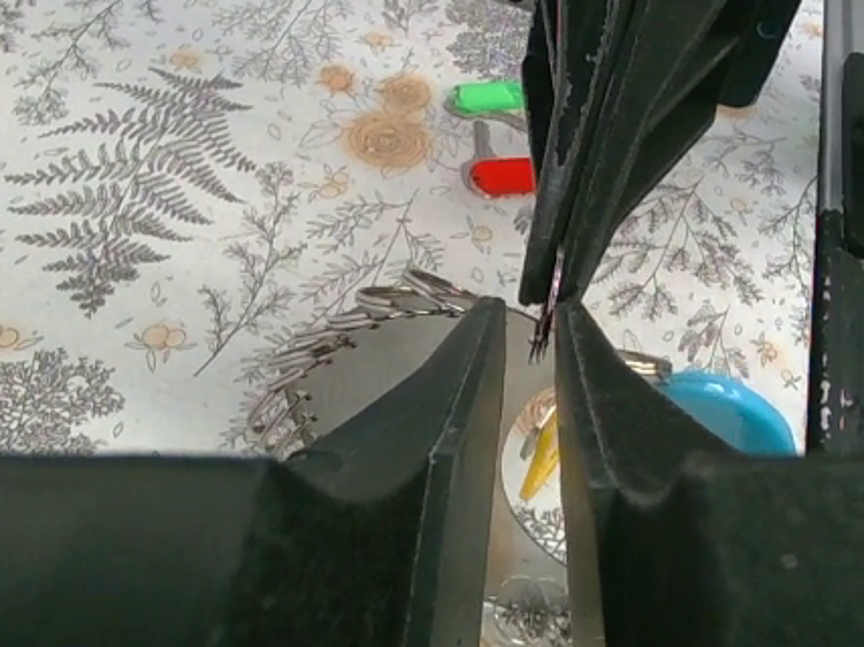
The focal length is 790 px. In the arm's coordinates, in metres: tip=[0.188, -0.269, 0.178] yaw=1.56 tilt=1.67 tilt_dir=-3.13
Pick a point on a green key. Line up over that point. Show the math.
Green key: at (484, 96)
Spot straight below the gripper: (433, 617)
Offset right in the picture ≈ 0.002 m
Offset up in the picture ≈ 0.272 m
Picture right, in the arm's axes = (cos(yaw), sin(yaw)) = (cos(1.56), sin(1.56)) = (0.011, 1.000)
Picture up, in the arm's axes = (-sin(yaw), cos(yaw)) = (-1.000, 0.011)
Move = offset right × picture right + offset up × picture up = 0.002 × (0.011, 1.000) + 0.272 × (-1.000, 0.011) = (-0.272, 0.005) m
New position = tip + move = (0.188, -0.269) + (-0.272, 0.005) = (-0.084, -0.264) m
Length of the move = √((-0.272)² + 0.005²) = 0.272 m
Lined up before the move (within 0.02 m)? 0.272 ≥ 0.02, so no
